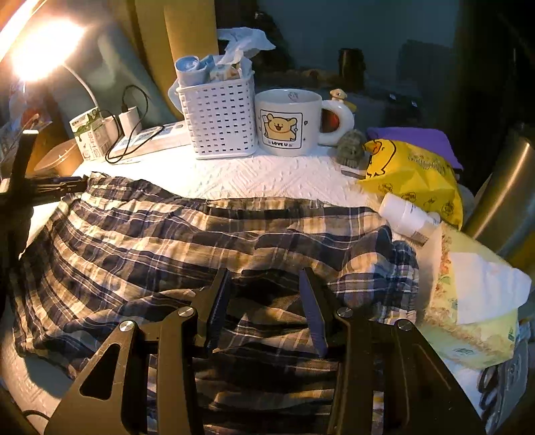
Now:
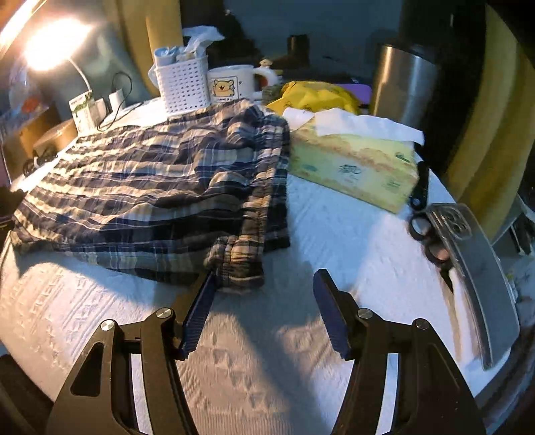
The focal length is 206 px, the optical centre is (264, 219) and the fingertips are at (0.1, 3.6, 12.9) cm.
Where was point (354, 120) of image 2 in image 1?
[490, 283]
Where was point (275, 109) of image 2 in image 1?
[368, 189]
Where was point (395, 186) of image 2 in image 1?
[492, 362]
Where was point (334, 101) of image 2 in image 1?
[447, 193]
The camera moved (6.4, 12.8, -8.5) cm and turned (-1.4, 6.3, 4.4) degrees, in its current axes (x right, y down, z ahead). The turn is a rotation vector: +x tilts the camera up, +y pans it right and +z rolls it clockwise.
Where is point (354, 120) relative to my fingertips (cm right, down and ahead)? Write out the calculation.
Match in image 1: (490, 283)
Lens distortion: too large to triangulate
Estimated depth: about 17.2 cm
Right of the camera: about 8.8 cm
Down from the camera: about -9.7 cm
Offset = (right, down, depth) - fingertips = (8.8, -9.7, 17.2) - (0.1, 3.6, 12.9) = (8.7, -13.3, 4.3) cm
Would the fingertips close on that exact spot? no
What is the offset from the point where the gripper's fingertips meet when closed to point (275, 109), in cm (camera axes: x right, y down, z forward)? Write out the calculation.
Match in image 1: (368, 189)
Lens distortion: too large to triangulate
Estimated depth: about 29.2 cm
Right of the camera: about 1.6 cm
Down from the camera: about -17.3 cm
Offset = (right, down, depth) - fingertips = (1.6, -17.3, 29.2) - (0.1, 3.6, 12.9) = (1.5, -20.9, 16.3) cm
Would the fingertips close on that exact spot? no
